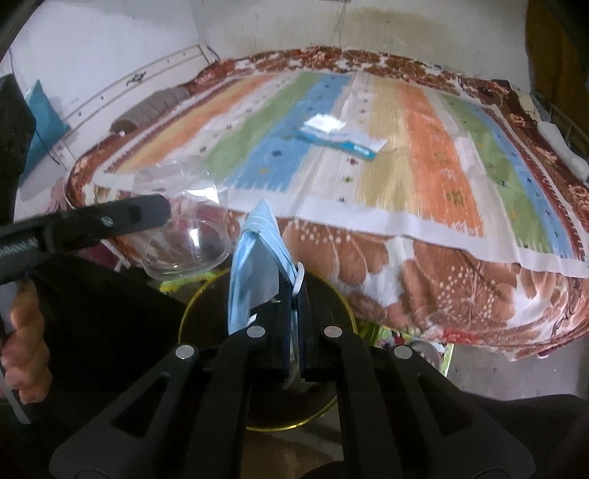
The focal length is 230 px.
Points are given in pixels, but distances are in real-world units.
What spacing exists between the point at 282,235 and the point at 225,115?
0.499 metres

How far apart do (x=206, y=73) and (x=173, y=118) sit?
2.210 feet

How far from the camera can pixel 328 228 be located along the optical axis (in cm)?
29.0

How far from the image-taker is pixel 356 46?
0.899m

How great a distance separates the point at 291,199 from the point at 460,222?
0.259 meters

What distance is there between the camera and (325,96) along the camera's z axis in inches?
23.72

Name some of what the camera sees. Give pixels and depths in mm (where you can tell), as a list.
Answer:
- white wall (110, 48)
- grey bolster (155, 103): 771 mm
- striped cover (423, 155): 377 mm
- light blue face mask (254, 265)
- bin (331, 302)
- floral blanket (442, 287): 242 mm

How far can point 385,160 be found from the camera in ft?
1.200

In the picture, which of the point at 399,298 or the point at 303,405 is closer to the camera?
the point at 303,405

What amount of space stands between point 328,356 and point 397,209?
26.3 centimetres

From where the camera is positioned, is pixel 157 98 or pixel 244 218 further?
pixel 157 98

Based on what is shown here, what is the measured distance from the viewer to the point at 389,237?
268 millimetres

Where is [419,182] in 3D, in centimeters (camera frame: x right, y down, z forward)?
(21.1, -8.3, 32.5)

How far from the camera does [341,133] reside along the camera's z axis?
1.433 feet

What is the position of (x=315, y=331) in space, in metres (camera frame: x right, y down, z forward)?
(0.009, 0.038, 0.083)

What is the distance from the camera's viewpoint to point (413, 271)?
10.01 inches

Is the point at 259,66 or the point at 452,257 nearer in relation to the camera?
the point at 452,257

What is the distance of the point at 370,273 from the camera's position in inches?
10.93
